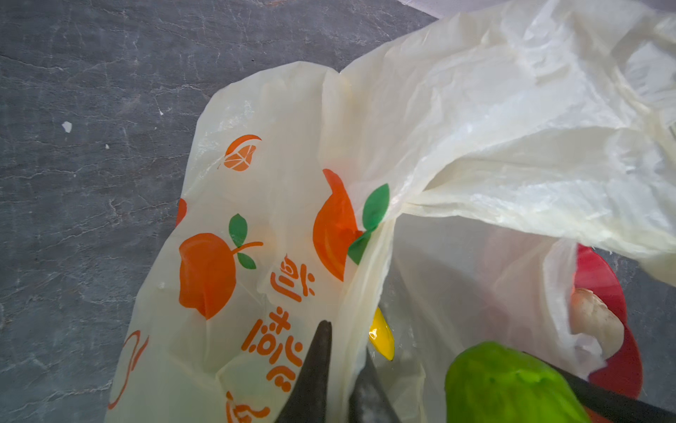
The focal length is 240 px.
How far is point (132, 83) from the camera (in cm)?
23.5
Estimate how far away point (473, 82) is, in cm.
7.2
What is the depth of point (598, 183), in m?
0.07
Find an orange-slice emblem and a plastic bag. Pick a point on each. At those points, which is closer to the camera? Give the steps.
Orange-slice emblem: at (238, 160), depth ≈ 15.2 cm
Plastic bag: at (489, 119), depth ≈ 7.0 cm
Compare the depths: 7.0 < 15.2
Answer: plastic bag
